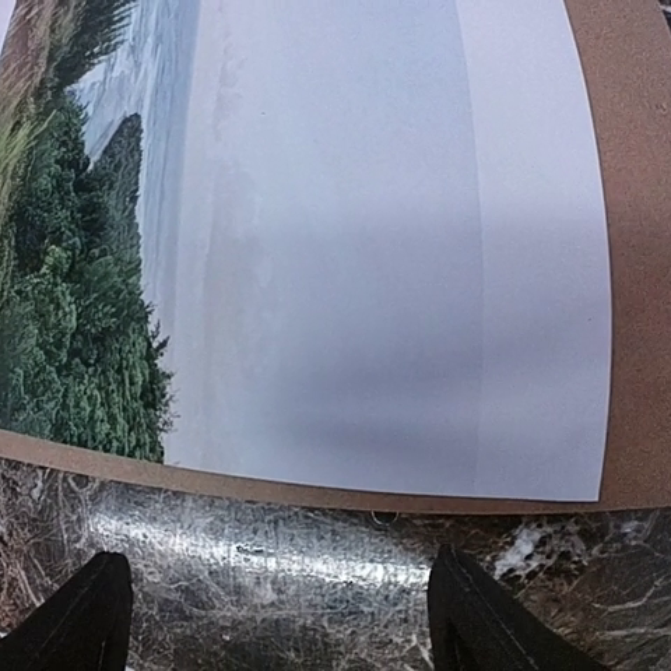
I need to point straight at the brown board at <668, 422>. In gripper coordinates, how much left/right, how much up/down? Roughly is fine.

It's 0.11 m right and 0.02 m up in the gripper's frame.

